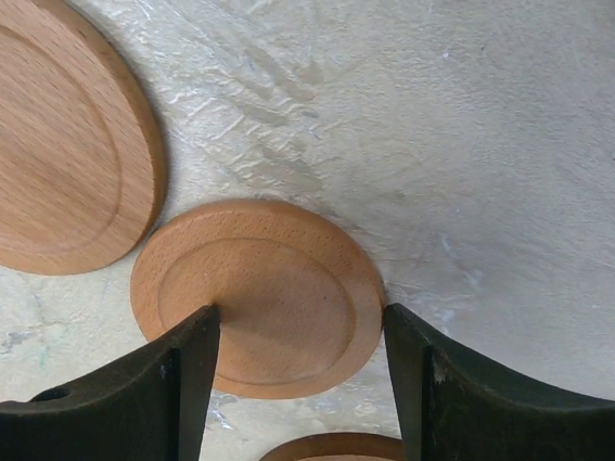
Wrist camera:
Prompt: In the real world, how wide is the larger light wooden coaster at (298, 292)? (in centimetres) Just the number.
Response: 9.1

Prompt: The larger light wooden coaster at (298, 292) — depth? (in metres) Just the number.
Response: 0.147

